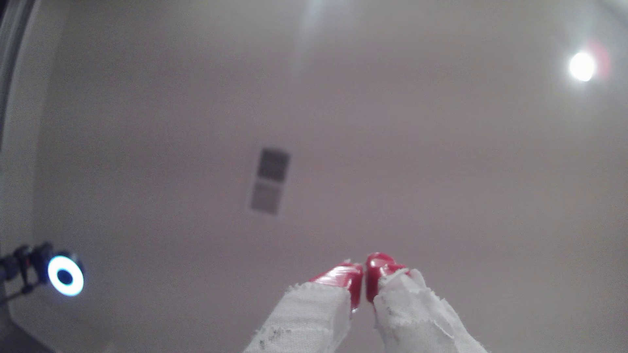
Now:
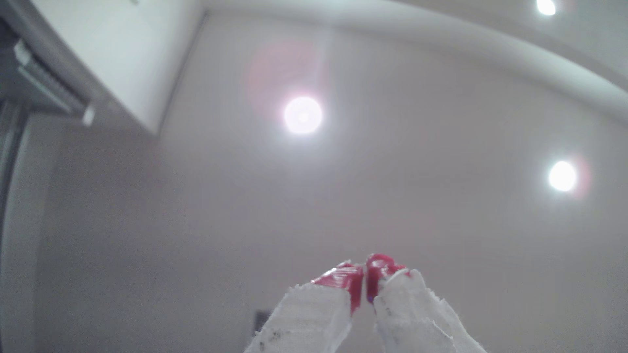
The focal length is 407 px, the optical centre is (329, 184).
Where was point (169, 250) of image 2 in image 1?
[177, 90]
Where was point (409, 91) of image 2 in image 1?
out of view
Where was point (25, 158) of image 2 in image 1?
[36, 23]
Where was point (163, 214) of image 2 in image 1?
[174, 55]
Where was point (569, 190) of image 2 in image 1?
[586, 84]
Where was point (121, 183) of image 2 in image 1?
[134, 29]
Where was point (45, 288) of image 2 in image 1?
[48, 147]
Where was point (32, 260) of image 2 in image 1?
[36, 121]
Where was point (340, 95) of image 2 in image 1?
out of view
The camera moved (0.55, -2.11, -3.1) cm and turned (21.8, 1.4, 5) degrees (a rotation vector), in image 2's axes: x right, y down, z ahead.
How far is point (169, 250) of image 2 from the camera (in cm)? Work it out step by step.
In image 1: (177, 90)
Lens distortion: too large to triangulate
Depth ≈ 159.5 cm
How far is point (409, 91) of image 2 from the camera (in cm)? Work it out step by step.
In image 1: out of view, so can't triangulate
Depth ≈ 181.3 cm
